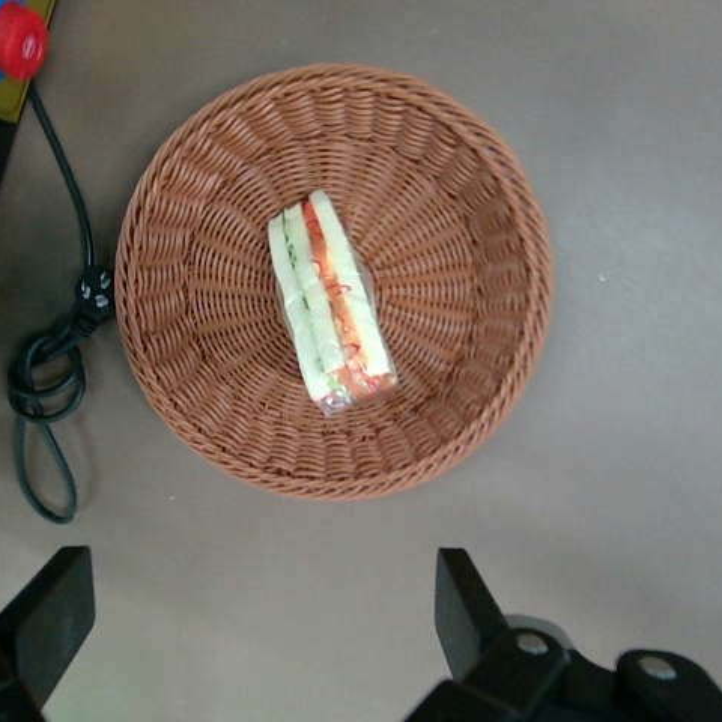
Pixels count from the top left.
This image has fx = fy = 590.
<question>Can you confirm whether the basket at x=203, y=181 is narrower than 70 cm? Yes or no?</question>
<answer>yes</answer>
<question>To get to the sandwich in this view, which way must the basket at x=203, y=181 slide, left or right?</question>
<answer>right</answer>
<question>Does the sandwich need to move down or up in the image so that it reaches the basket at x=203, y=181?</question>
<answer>up</answer>
